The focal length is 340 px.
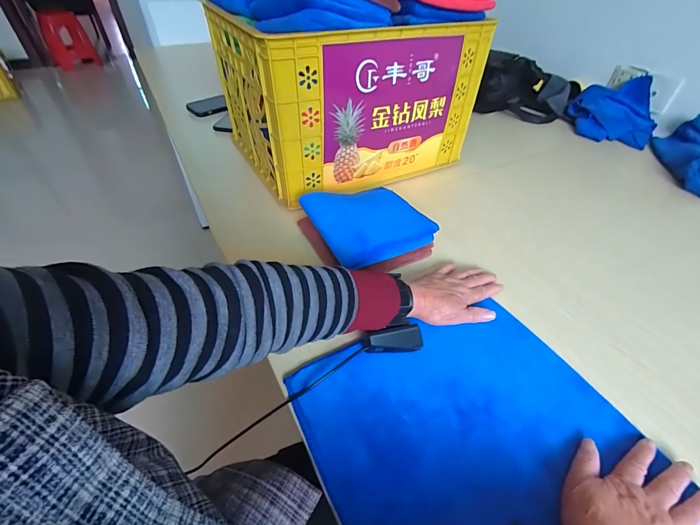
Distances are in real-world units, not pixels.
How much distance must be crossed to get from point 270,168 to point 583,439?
67.5 centimetres

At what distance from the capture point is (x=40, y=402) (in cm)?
16.4

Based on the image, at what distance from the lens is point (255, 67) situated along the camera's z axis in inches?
22.39

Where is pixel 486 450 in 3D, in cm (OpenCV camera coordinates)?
(14.2, 19.5, 34.9)

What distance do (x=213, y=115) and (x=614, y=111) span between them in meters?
1.26

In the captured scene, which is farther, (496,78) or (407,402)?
(496,78)

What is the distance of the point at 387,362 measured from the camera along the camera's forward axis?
1.369ft

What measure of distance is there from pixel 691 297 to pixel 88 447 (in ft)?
2.56

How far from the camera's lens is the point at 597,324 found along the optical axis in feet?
1.56

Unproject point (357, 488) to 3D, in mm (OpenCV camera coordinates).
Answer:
(8, 218, 329)

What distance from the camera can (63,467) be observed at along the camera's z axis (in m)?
0.16

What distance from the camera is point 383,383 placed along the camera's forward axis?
15.59 inches

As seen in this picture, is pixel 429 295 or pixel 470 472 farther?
pixel 429 295

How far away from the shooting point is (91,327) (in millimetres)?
208

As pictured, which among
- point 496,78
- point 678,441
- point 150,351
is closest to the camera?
point 150,351

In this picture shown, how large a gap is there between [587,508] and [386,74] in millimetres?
642

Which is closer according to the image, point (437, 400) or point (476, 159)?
point (437, 400)

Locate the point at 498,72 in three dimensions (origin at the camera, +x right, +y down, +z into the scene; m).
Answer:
(0.544, -0.690, 1.231)

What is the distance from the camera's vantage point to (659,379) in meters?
0.42

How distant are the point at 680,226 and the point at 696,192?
0.21 meters

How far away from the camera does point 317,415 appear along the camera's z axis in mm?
371

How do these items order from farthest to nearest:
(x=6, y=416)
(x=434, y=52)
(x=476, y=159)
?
(x=476, y=159) > (x=434, y=52) > (x=6, y=416)

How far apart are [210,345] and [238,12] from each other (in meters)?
0.68
